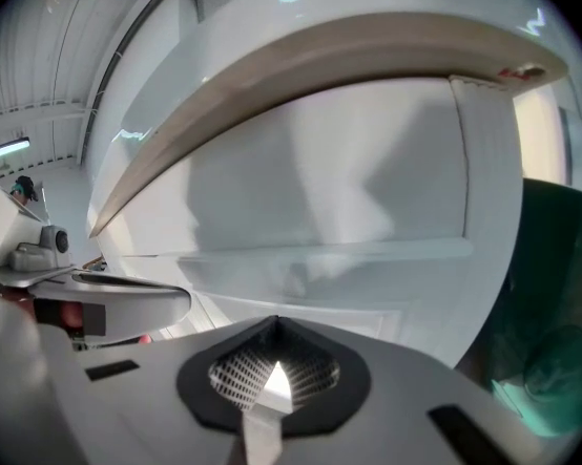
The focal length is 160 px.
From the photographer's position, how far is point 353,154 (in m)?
0.07

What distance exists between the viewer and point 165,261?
0.573ft

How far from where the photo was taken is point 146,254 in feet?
0.62

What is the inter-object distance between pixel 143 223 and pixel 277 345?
21.7cm

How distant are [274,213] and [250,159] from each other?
0.04 meters

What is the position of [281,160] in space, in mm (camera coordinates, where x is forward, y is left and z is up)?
(88, 6, 42)

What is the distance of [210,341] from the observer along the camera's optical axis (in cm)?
6.4

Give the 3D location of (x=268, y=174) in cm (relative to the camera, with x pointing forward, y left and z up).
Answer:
(9.3, 1.4, 3.5)

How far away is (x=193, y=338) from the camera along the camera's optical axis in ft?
0.21

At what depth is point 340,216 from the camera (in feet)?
0.29

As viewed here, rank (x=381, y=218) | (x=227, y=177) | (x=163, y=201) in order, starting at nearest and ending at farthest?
(x=381, y=218), (x=227, y=177), (x=163, y=201)

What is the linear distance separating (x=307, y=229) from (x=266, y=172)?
4.3cm

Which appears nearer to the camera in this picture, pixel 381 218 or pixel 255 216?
pixel 381 218

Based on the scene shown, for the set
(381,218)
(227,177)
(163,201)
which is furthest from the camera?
(163,201)

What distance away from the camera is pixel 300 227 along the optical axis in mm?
99

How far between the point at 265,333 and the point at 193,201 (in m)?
0.12

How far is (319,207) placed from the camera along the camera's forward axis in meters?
0.09

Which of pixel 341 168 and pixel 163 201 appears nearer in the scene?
pixel 341 168

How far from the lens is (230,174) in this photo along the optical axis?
102mm

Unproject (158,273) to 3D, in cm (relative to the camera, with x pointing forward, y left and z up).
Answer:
(19.6, 20.6, -6.1)

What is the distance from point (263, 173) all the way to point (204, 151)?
0.176ft

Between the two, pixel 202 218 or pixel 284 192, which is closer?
pixel 284 192

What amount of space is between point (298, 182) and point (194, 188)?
87 millimetres
